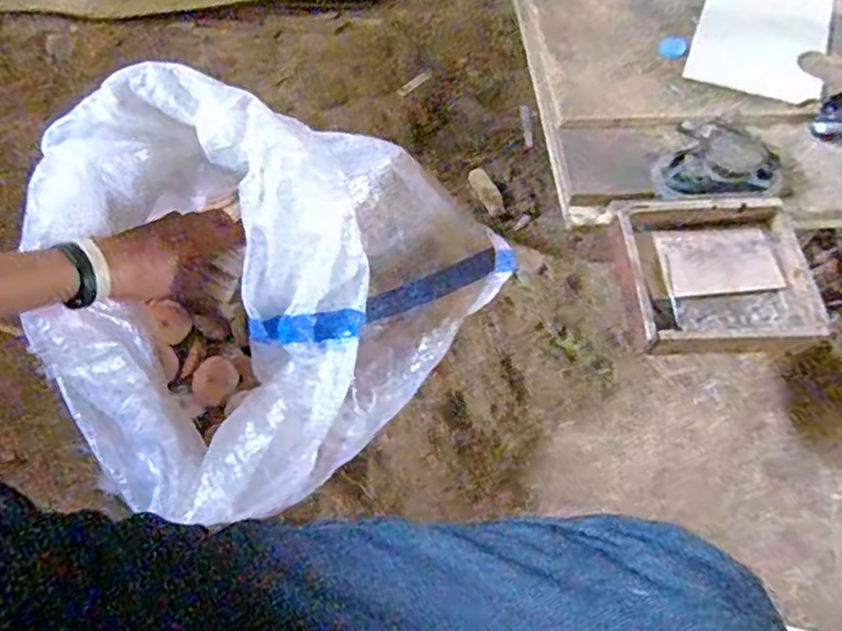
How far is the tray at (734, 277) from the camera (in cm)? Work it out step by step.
Endpoints: (618, 281), (816, 283)
True size ~ 18.0 cm
Size in pixels = sqrt((816 - 618)**2 + (283 - 281)**2) = 198 px
Focal length ~ 660 px
Depth = focal length * true size / size in pixels = 660 * 18.0 / 198 = 60.0 cm
